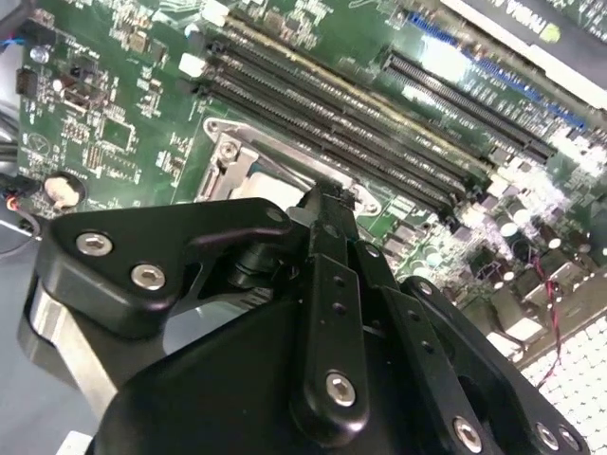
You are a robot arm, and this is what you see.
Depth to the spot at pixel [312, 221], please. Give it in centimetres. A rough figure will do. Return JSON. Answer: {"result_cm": 13}
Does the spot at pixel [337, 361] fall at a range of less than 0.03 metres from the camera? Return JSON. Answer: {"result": false}
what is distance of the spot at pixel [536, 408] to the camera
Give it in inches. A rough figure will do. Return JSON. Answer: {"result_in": 3}
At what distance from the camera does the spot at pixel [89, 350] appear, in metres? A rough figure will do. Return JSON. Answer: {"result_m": 0.06}
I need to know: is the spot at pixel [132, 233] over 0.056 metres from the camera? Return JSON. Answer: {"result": true}
